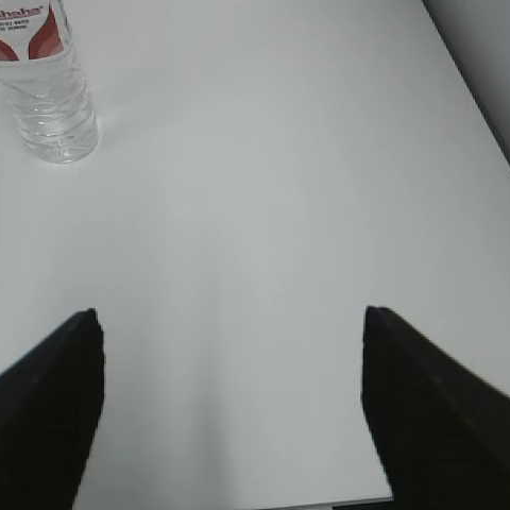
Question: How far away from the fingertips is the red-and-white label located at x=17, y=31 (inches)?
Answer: Approx. 12.2 in.

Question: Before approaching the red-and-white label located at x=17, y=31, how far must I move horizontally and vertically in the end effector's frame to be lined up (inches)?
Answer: Left 5.3 in and up 2.1 in.

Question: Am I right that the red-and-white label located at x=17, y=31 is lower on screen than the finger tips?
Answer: No.

